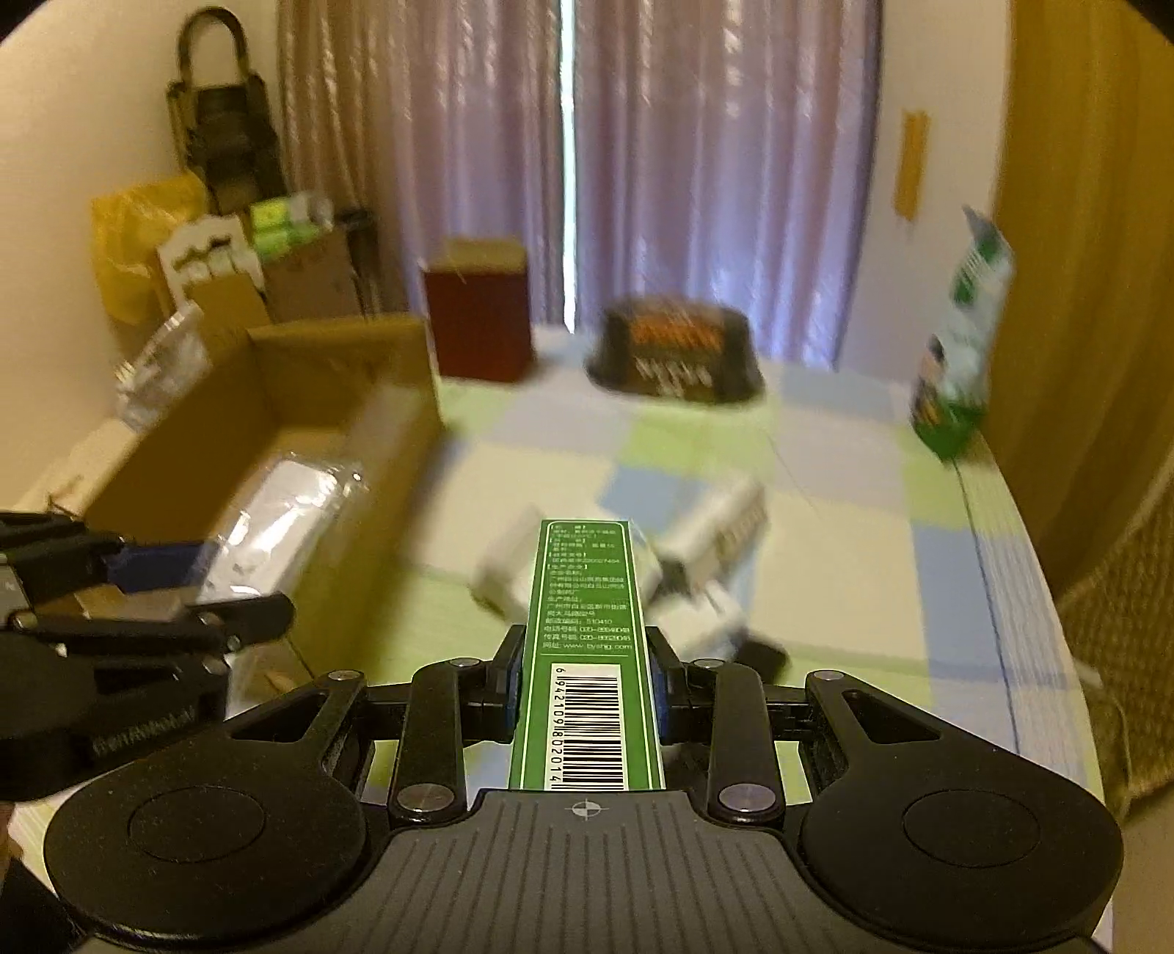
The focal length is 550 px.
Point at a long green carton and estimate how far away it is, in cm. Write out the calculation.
Position in the image: (587, 646)
Edge pixels: (523, 655), (649, 655)
Apparent size = 649 − 523 = 126 px
True size ≈ 2.6 cm
Depth = focal length × true size ÷ apparent size = 550 × 2.6 ÷ 126 = 11.3 cm
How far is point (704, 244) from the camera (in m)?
1.405
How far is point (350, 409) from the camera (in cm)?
54.5
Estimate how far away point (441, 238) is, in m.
1.550
